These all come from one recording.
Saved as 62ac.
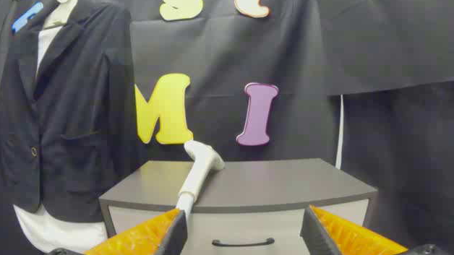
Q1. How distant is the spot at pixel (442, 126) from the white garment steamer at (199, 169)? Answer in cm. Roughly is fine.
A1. 64

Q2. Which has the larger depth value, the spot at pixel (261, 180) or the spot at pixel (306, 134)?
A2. spot at pixel (306, 134)

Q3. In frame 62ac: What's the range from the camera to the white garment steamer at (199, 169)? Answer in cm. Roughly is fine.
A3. 45

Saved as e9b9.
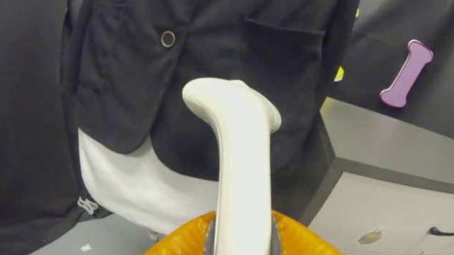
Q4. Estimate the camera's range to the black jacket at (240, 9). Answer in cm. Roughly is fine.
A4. 26

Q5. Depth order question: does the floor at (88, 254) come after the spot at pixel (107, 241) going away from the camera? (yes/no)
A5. No

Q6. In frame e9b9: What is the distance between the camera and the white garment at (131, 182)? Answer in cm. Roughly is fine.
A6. 36

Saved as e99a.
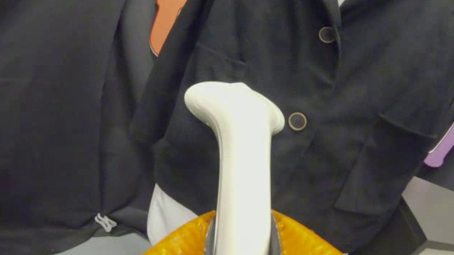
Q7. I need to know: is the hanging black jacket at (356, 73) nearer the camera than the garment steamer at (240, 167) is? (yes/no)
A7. No

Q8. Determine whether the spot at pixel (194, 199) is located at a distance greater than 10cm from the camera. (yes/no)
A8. Yes

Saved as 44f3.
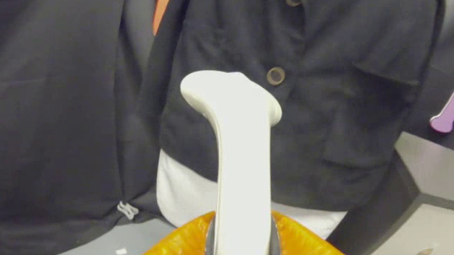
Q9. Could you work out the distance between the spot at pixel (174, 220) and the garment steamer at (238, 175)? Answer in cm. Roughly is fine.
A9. 38

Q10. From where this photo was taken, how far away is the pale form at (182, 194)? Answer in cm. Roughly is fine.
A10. 40

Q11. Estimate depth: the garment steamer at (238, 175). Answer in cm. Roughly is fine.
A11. 12

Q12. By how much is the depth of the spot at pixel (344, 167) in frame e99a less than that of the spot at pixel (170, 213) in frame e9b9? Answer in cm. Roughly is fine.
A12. 10

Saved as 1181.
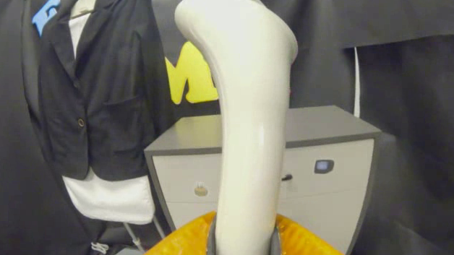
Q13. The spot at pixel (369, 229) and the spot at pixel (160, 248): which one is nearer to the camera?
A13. spot at pixel (160, 248)

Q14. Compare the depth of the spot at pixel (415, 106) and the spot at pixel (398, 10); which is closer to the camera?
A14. spot at pixel (398, 10)

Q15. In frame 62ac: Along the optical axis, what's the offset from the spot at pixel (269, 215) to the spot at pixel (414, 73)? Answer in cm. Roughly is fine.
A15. 8

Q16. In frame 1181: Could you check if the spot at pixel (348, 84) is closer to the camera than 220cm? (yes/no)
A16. Yes

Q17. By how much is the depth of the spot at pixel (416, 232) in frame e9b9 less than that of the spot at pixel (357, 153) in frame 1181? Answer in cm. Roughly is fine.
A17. 22

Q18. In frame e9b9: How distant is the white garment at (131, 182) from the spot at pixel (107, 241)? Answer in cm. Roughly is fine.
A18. 118

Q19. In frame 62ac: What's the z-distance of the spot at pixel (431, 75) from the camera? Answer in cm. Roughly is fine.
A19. 40

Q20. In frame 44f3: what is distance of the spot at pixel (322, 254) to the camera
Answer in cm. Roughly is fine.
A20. 8

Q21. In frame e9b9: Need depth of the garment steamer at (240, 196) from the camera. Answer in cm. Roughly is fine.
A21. 12

